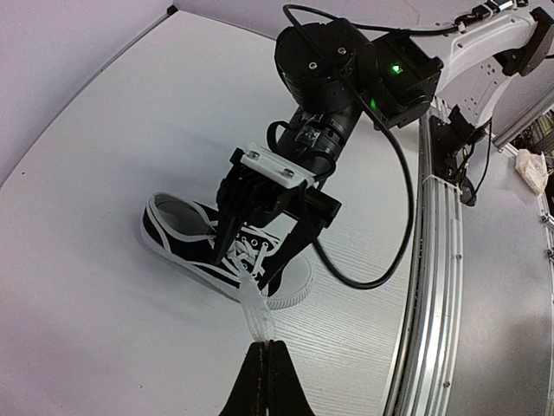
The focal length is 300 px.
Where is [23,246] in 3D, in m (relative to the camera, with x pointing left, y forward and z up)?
(0.368, 0.334, -0.065)

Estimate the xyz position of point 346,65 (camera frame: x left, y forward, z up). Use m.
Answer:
(-0.054, 0.185, 0.095)

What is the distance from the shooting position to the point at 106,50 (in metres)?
0.520

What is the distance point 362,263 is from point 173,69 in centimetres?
52.2

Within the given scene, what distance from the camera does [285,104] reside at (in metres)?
0.572

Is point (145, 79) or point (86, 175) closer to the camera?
point (86, 175)

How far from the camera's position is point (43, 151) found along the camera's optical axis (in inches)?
15.98

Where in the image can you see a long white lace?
[257, 310]

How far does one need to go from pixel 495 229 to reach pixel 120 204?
0.780 meters

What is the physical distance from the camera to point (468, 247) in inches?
20.05

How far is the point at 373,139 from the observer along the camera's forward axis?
0.587 metres

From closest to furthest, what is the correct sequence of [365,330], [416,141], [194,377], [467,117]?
[194,377] → [365,330] → [467,117] → [416,141]

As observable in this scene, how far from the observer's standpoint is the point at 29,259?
0.329 meters

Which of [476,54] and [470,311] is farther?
[470,311]

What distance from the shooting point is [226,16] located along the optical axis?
68.5 cm

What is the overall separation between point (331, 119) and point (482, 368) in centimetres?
54.4

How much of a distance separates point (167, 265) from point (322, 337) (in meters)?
0.239

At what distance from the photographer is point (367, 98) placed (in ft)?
0.801
